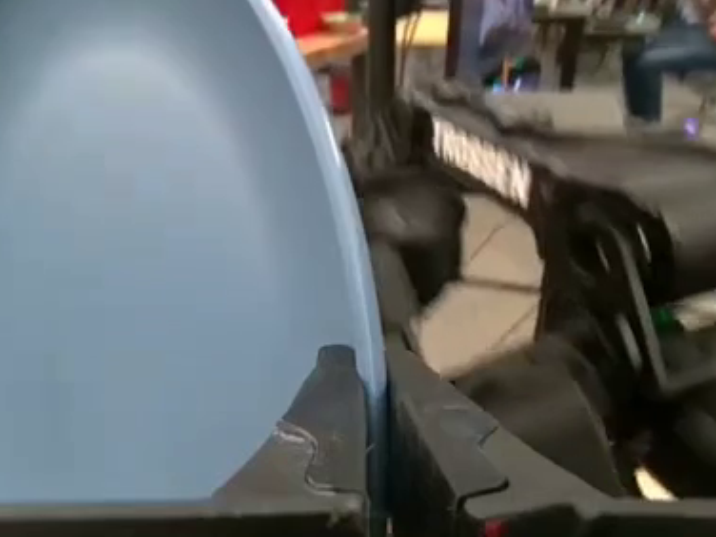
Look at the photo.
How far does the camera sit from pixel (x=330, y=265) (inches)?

Maybe 4.5 in.

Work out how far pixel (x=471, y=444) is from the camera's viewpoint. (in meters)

About 0.071 m.

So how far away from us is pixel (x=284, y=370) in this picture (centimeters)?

About 12.6 cm from the camera.

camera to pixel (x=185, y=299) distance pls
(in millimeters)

142 mm, roughly.

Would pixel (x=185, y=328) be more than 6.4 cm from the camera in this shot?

yes

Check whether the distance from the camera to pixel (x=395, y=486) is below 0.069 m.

no

